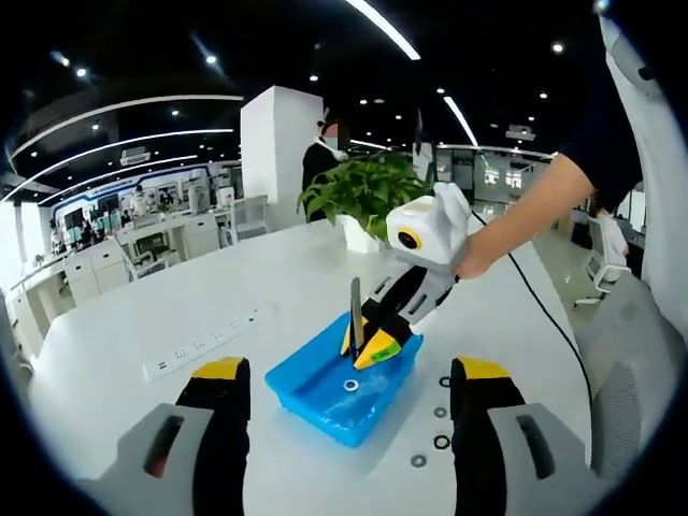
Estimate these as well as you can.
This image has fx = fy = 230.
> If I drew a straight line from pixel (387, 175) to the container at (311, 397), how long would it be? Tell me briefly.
The Euclidean distance from pixel (387, 175) to the container at (311, 397) measures 536 mm.
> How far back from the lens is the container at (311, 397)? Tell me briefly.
Looking through the camera, the container at (311, 397) is about 237 mm away.
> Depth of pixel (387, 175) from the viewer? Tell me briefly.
The camera sees pixel (387, 175) at a depth of 573 mm.
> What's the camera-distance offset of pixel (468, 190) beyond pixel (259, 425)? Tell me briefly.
The additional distance from the camera to pixel (468, 190), beyond pixel (259, 425), is 4958 mm.
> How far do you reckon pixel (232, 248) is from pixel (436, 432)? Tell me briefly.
A string stretched from pixel (232, 248) to pixel (436, 432) would measure 931 mm.
